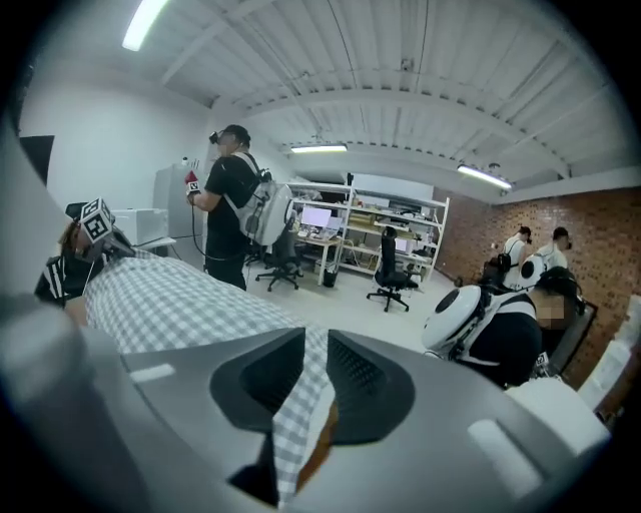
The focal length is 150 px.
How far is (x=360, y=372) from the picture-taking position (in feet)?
0.24
